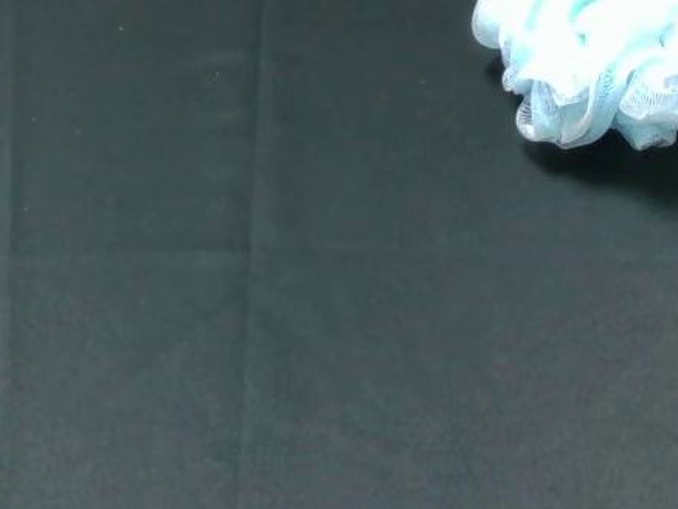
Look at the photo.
Say whether the pouf is located less than 10 inches from the camera that shot this. (Y/N)
Answer: N
The surface at (185,96) — depth? Report lengths in inches. No need to be exact.
Answer: 17 inches
